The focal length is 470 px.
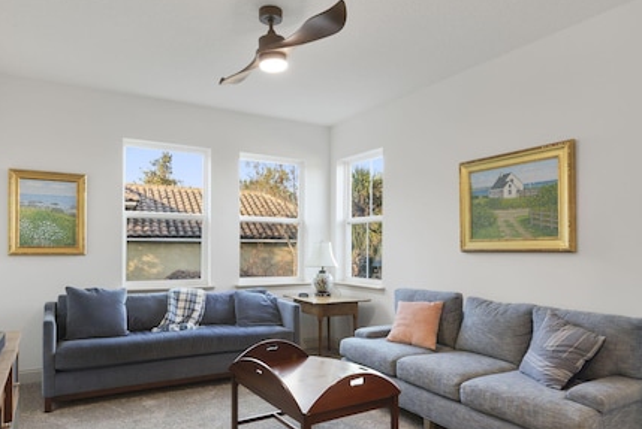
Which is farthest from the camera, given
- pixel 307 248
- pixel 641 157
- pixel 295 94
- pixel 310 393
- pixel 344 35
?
pixel 307 248

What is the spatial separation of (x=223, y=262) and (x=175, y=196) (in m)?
0.85

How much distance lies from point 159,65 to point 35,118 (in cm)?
131

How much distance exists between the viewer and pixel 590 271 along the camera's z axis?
2.99 m

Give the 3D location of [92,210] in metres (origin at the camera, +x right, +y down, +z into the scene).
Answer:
(-2.15, -0.04, 4.32)

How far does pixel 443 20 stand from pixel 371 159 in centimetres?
222

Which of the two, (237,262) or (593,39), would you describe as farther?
(237,262)

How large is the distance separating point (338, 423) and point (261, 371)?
3.15 feet

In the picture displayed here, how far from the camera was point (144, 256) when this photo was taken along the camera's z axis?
464 centimetres

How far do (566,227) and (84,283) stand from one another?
13.2ft

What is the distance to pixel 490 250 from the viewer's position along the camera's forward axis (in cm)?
363

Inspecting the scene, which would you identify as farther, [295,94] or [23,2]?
[295,94]

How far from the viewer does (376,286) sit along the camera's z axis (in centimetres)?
483

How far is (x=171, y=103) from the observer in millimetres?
4764

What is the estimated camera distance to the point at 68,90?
14.0 ft

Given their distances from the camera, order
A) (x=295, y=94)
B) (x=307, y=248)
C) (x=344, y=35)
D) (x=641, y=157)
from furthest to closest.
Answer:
1. (x=307, y=248)
2. (x=295, y=94)
3. (x=344, y=35)
4. (x=641, y=157)

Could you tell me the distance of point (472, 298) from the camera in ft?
11.9

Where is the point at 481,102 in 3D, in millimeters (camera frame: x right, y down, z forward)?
(1267, -880, 3826)

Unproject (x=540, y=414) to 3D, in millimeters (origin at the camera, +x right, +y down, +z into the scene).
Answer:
(1083, 992, 2261)

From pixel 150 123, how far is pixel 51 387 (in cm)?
259

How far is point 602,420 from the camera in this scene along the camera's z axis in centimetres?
219

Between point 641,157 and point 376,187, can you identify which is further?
point 376,187

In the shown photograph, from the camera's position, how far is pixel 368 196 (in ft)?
17.1
